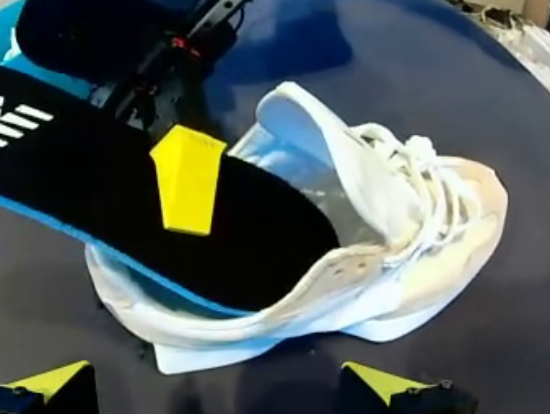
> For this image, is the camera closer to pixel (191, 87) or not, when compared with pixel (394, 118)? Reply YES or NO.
YES
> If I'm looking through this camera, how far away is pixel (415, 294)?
about 191 mm
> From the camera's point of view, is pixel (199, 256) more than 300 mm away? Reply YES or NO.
NO
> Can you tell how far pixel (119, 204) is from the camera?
about 113 mm
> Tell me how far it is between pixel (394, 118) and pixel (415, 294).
about 210 mm
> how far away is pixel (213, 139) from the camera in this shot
about 137 mm
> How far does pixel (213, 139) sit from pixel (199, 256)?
about 48 mm
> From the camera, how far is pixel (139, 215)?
about 117 mm
